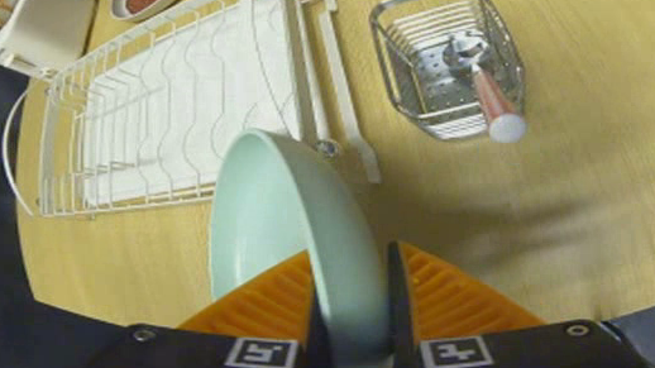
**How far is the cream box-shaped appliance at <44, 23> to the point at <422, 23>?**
613 millimeters.

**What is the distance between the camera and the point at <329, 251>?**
126 millimeters.

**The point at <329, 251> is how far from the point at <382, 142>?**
233 millimeters.

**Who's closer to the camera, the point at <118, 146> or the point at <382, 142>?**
The point at <382, 142>.

